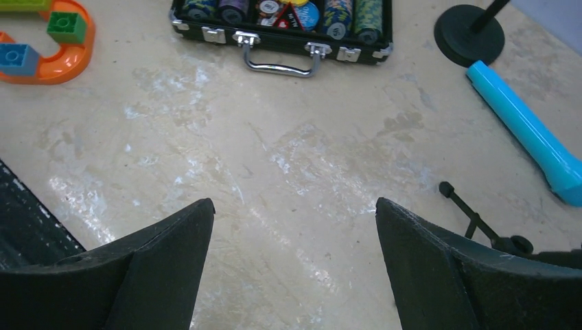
The spot at pixel x=214, y=200 is at a depth of 35.8 cm.
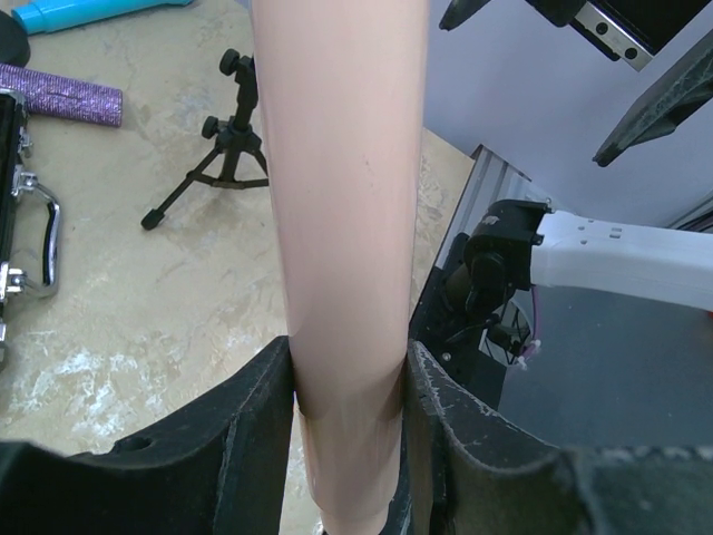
The spot at pixel x=282, y=381 is at a depth of 11.9 cm.
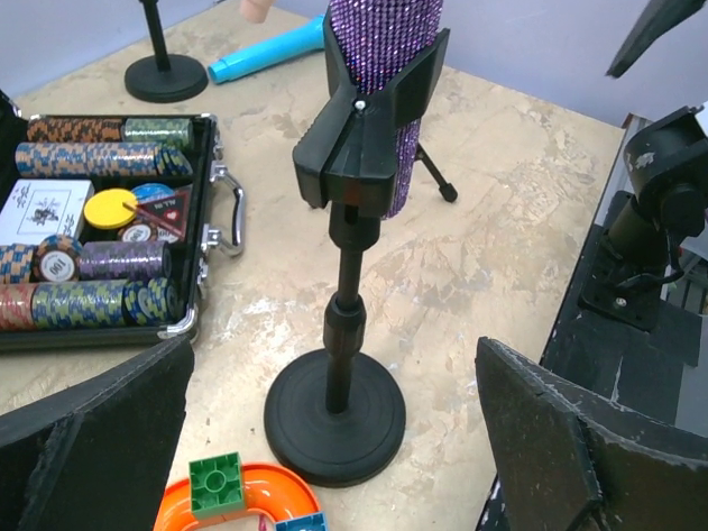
The spot at pixel x=584, y=223 is at a depth of 54.8 cm.
